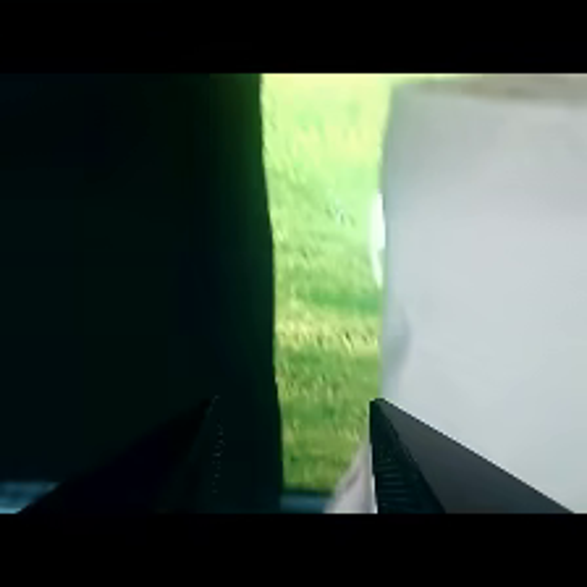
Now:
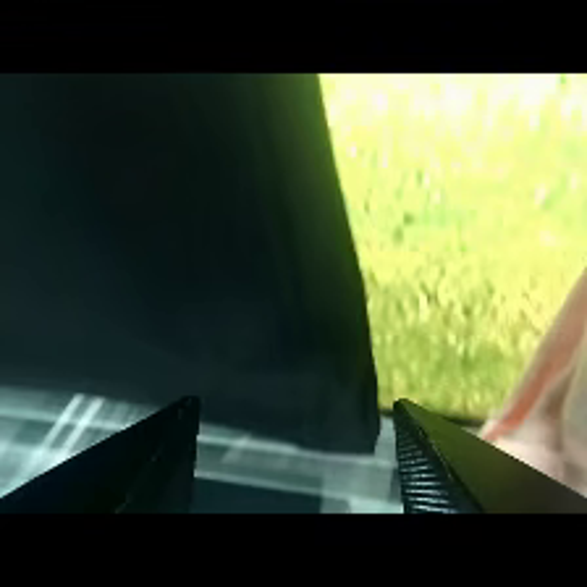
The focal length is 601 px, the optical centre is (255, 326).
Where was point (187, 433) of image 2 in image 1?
on the gripper
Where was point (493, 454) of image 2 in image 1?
on the gripper
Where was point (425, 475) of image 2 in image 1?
on the gripper
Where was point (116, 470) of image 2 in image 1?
on the gripper
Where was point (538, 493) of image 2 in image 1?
on the gripper
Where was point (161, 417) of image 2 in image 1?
on the gripper
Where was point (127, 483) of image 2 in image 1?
on the gripper
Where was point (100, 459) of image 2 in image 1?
on the gripper
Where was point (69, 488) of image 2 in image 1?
on the gripper
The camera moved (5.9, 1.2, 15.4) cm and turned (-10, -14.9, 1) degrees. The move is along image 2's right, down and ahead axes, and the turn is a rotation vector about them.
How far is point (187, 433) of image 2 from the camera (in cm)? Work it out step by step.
Match in image 1: it moves with the camera, so can't triangulate
Estimated depth ≈ 15.5 cm
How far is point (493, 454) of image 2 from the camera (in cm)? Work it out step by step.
Match in image 1: it moves with the camera, so can't triangulate
Estimated depth ≈ 12.5 cm
